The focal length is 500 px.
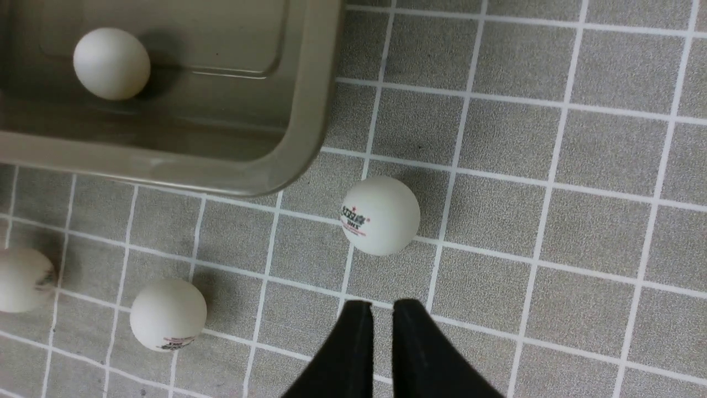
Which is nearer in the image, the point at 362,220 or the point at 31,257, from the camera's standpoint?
the point at 362,220

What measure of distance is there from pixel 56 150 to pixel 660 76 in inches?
11.15

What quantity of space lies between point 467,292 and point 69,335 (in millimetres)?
270

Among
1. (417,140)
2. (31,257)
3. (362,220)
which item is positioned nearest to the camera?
(362,220)

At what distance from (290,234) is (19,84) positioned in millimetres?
223

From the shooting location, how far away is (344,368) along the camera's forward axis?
0.278 ft

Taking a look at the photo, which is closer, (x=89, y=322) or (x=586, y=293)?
(x=586, y=293)

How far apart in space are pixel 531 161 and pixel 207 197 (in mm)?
190

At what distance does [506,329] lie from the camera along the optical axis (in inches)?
10.27

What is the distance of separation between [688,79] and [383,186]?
15.3 cm

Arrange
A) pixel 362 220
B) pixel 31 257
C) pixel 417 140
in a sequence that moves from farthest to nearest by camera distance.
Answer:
pixel 31 257, pixel 417 140, pixel 362 220

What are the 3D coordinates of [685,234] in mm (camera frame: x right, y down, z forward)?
(152, 13, 239)

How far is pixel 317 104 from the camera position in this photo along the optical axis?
0.192m

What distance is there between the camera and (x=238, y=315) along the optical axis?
0.303 m

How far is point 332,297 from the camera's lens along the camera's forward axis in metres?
0.287

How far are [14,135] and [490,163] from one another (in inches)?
9.10

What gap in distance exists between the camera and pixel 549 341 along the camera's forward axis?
255 mm

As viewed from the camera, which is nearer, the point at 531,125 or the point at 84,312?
the point at 531,125

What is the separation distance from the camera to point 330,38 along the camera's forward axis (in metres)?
0.191

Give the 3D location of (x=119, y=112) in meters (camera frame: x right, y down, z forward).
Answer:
(-0.157, -0.061, 0.322)

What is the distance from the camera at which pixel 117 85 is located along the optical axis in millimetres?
296

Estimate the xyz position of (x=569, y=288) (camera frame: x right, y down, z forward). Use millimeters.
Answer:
(103, 40, 253)

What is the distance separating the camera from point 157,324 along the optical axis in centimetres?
27.6
